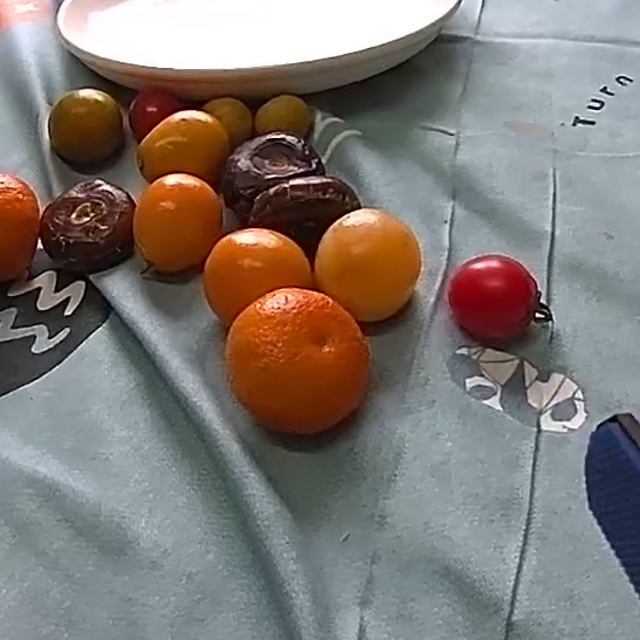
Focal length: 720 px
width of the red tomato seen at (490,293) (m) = 0.031
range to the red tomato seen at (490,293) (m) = 0.238
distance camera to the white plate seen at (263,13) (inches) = 18.5
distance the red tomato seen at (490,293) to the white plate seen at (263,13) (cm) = 29.5
